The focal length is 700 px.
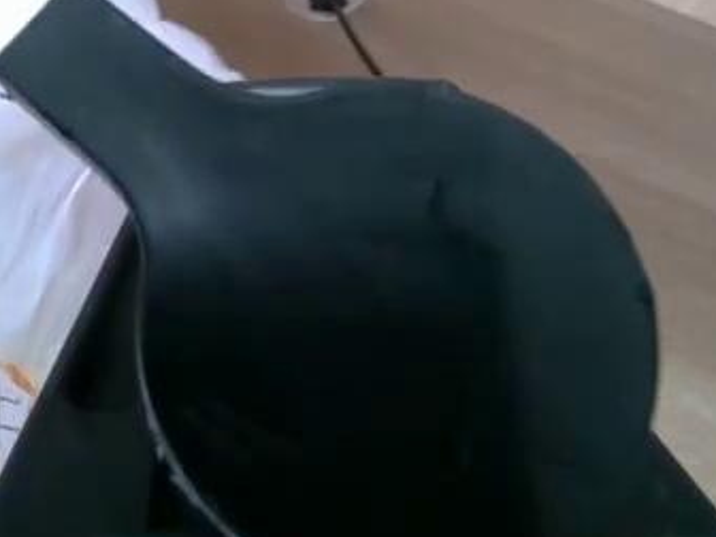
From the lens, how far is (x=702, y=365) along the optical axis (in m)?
0.400

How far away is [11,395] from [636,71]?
0.404 m

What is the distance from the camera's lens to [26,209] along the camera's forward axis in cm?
36.7

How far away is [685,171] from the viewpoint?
438mm

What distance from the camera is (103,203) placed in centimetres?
36.9

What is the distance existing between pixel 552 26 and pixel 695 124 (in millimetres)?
103

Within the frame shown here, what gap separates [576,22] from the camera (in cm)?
46.5

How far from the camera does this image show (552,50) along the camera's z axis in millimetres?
455

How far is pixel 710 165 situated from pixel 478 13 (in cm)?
16.3

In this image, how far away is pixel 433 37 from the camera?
448 mm

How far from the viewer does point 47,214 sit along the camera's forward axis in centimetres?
36.6

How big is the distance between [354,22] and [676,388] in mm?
278

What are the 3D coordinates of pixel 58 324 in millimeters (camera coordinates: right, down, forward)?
(-159, 31, 351)

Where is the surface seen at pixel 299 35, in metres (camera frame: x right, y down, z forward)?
(-0.038, -0.150, 0.439)

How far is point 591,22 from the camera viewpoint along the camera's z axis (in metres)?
0.466

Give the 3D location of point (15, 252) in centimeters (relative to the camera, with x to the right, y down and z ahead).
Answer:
(-18.8, -0.8, 35.8)
